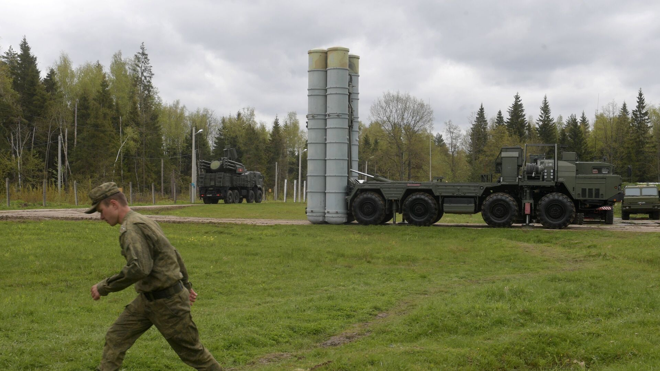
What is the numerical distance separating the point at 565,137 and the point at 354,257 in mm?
60547

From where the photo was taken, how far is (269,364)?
7051 millimetres

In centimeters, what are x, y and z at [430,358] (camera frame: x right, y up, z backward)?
(117, -202, -696)

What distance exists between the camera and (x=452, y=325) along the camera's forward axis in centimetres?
887

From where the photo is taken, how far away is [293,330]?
8.70m

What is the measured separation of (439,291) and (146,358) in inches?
274

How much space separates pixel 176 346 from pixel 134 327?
41 cm

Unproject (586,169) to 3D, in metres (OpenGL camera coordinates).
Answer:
(10.76, 0.68, -24.97)

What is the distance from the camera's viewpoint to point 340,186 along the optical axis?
25156 millimetres

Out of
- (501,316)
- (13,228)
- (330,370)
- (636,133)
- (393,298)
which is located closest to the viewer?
(330,370)

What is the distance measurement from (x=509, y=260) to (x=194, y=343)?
1281 cm

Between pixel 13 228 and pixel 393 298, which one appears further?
pixel 13 228

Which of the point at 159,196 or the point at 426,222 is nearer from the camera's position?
the point at 426,222

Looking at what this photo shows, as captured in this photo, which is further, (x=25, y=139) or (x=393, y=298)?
(x=25, y=139)

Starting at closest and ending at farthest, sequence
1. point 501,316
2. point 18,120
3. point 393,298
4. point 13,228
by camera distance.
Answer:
1. point 501,316
2. point 393,298
3. point 13,228
4. point 18,120

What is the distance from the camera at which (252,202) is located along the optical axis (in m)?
47.8

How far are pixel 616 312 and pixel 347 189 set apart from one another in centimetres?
1630

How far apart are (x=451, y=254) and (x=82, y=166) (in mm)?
48609

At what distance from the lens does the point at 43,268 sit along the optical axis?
13.9m

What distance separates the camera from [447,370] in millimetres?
6582

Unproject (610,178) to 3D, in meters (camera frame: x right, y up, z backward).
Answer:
(10.53, 0.28, -22.41)

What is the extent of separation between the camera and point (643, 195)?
103 feet

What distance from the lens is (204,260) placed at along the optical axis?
51.4ft
